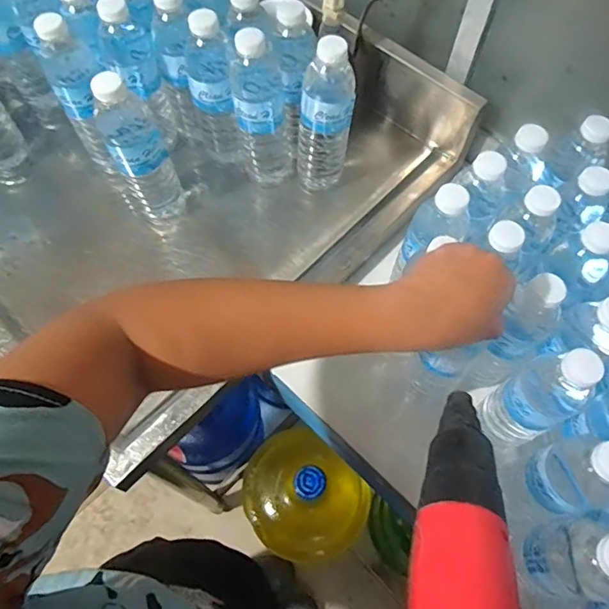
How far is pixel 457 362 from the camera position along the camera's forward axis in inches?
19.71

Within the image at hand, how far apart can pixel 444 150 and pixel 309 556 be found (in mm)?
777

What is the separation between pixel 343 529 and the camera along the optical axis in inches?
38.79

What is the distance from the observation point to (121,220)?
684 millimetres

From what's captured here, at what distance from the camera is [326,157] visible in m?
0.660

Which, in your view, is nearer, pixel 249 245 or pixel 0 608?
pixel 0 608

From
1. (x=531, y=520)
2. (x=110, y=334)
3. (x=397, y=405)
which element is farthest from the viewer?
(x=397, y=405)

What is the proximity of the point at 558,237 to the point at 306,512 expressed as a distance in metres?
0.708

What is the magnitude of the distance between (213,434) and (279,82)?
0.734m

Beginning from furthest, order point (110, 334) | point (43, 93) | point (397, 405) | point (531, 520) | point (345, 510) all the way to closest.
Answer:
1. point (345, 510)
2. point (43, 93)
3. point (397, 405)
4. point (531, 520)
5. point (110, 334)

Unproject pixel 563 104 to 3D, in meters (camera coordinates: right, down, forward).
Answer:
(0.319, -0.246, 0.635)

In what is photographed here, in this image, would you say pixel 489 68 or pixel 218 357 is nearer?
pixel 218 357

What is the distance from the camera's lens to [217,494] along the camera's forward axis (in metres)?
1.190

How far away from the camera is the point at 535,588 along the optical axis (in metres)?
0.526

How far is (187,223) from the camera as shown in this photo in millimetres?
673

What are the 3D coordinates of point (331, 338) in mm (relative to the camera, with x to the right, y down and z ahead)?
(19, 23, 360)

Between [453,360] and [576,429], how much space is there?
12.5cm

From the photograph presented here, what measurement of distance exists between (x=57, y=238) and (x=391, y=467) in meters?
0.518

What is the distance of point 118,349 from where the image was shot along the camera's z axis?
320mm

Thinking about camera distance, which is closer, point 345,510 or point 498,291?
point 498,291

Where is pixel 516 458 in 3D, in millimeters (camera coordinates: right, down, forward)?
(236, 171, 573)

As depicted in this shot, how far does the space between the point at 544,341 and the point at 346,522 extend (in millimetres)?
630

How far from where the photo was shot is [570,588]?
502 millimetres
